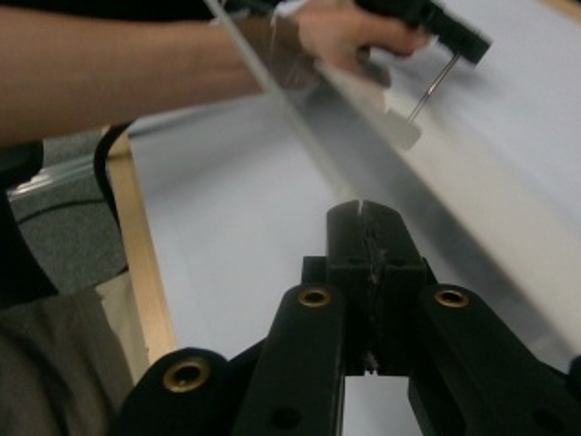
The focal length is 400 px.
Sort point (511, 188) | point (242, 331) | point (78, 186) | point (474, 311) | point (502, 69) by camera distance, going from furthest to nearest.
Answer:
point (78, 186)
point (502, 69)
point (511, 188)
point (242, 331)
point (474, 311)

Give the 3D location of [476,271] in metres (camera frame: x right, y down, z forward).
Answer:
(0.128, 0.037, 0.261)

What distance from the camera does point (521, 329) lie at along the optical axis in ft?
0.770

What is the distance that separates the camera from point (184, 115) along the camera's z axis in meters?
0.408

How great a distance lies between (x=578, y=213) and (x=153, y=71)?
322 mm

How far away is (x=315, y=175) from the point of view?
0.335 m

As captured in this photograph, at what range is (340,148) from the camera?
350 millimetres

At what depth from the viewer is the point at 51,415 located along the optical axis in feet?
0.994

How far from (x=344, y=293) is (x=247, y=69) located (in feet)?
0.854

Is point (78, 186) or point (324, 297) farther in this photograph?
point (78, 186)

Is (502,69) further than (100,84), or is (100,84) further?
(502,69)

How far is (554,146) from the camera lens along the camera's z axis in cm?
32.1

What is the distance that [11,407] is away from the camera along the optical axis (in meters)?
0.296

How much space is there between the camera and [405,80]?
399 millimetres

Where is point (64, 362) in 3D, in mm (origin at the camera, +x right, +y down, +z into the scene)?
(-184, 118, 335)

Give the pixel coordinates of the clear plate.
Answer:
[300, 117]

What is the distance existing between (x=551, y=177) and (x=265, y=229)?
23.3 cm

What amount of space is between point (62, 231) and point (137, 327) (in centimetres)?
99.8
